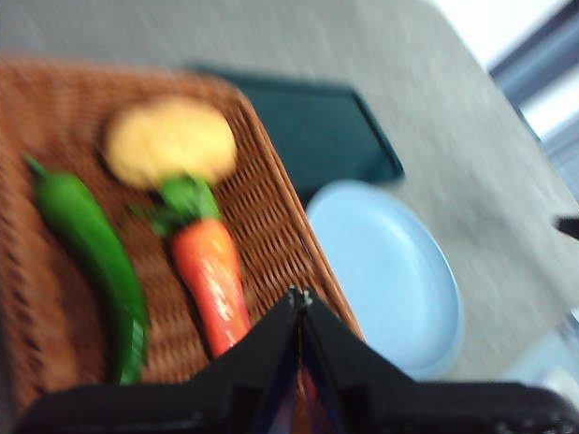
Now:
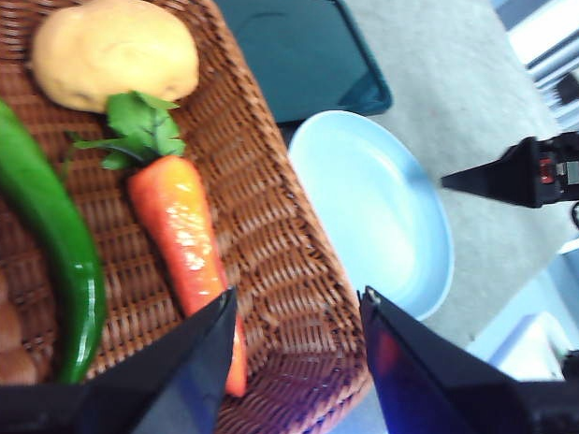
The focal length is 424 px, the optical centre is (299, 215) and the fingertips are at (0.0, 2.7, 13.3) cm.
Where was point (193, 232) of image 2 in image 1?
[224, 285]
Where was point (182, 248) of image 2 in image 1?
[214, 298]
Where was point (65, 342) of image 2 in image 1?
[111, 375]
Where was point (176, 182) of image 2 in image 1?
[212, 242]
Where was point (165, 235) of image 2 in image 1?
[200, 286]
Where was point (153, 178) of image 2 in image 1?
[194, 239]
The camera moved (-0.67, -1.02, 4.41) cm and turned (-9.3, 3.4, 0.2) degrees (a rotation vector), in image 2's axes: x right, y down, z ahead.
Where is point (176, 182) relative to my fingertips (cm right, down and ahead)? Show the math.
Match in image 1: (212, 242)
Lens distortion: small
Without the rotation = (212, 242) rotated by (9.3, -3.4, -0.2) degrees = (185, 173)
Parallax in x = 185 - 176 = 9 px, too small to triangulate
Estimated depth ≈ 23.9 cm
Right of the camera = (x - centre x) * depth / focal length = (176 - 299) * 23.9 / 424 = -6.9 cm
Down from the camera = (y - centre y) * depth / focal length = (182 - 215) * 23.9 / 424 = -1.9 cm
Offset = (right, down, depth) - fingertips = (-6.9, -1.9, 23.9) - (0.0, 2.7, 13.3) = (-6.9, -4.6, 10.6) cm
Would the fingertips close on that exact spot? no
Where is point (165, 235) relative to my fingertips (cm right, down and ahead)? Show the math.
Match in image 1: (200, 286)
Lens distortion: small
Without the rotation = (200, 286) rotated by (9.3, -3.4, -0.2) degrees = (175, 217)
Parallax in y = 217 - 235 = -18 px
Pixels from centre = 217 - 215 = 2 px
Depth = (focal length * move down - pixels from centre * move ahead) / parallax = (424 * (-1.02) - 2 * 4.41) / (-18) = (-432.48 - 8.82) / (-18) = -441.3 / (-18) = 24.5 cm
Right of the camera = (x - centre x) * depth / focal length = (165 - 299) * 24.5 / 424 = -7.7 cm
Down from the camera = (y - centre y) * depth / focal length = (235 - 215) * 24.5 / 424 = 1.2 cm
Offset = (right, down, depth) - fingertips = (-7.7, 1.2, 24.5) - (0.0, 2.7, 13.3) = (-7.7, -1.5, 11.2) cm
Would the fingertips close on that exact spot? no
